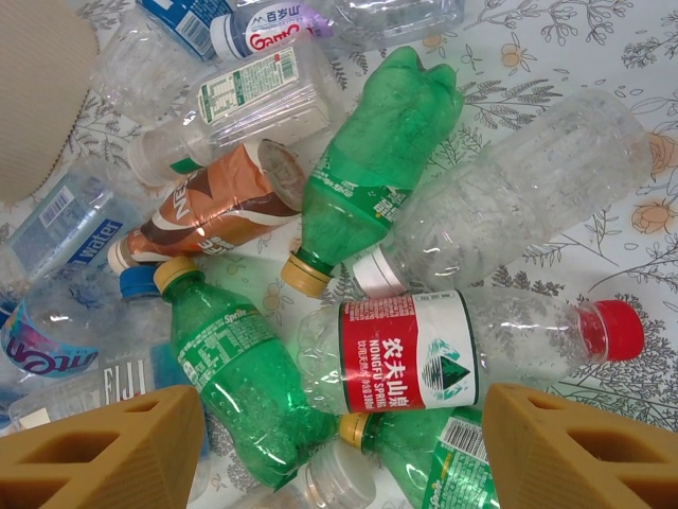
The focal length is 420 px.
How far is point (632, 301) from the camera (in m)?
0.238
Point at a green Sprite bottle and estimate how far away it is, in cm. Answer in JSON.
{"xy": [431, 450], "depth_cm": 20.8}
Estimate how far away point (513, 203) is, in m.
0.210
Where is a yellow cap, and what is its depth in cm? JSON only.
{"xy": [298, 273], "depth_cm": 25.7}
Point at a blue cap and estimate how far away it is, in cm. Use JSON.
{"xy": [138, 281], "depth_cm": 30.0}
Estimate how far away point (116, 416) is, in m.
0.075
